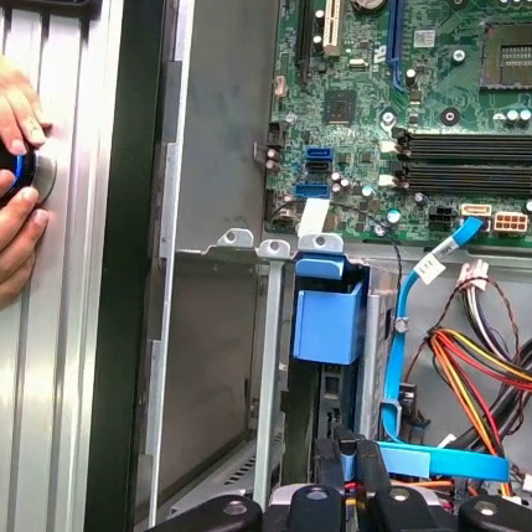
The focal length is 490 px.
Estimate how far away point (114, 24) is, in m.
0.390
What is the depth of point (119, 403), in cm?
18.3
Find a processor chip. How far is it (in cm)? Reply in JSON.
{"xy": [520, 51], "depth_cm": 29.7}
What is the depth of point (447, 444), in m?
0.251
